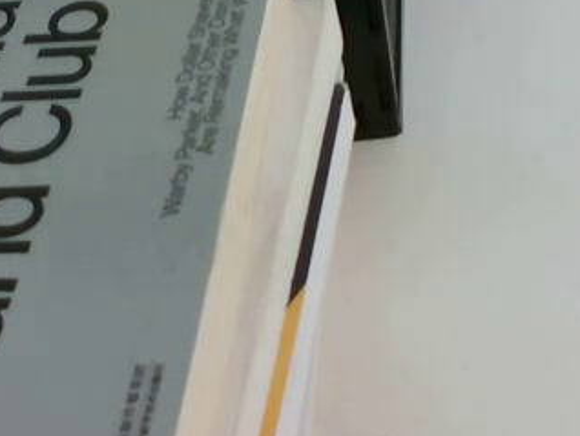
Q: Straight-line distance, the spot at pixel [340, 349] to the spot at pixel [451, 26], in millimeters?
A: 152 mm
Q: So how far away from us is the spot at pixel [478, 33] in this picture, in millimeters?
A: 432 mm
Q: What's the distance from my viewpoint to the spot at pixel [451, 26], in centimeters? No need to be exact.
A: 44 cm
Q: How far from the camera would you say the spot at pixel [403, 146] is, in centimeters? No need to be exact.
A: 40 cm
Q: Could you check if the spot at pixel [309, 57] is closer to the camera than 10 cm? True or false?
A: False
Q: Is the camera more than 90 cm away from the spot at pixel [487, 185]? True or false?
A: False
